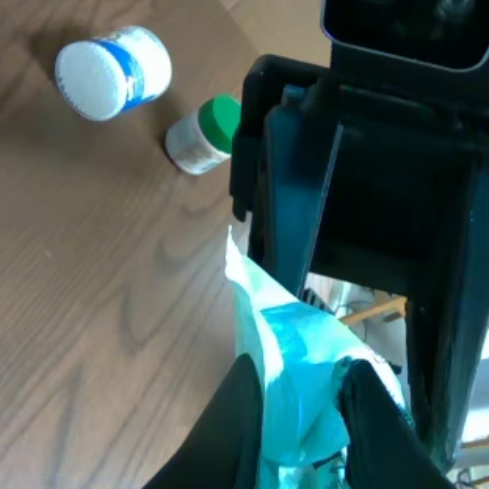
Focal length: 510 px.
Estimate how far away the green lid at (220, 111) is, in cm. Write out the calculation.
True size ≈ 6.0 cm
Opposite edges: (211, 144), (225, 94)
Size in the image = sqrt((225 - 211)^2 + (144 - 94)^2) = 52 px
Depth = focal length * true size / size in the image = 510 * 6.0 / 52 = 58.8 cm
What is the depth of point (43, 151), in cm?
46.3
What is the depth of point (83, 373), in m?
0.412
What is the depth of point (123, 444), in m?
0.416
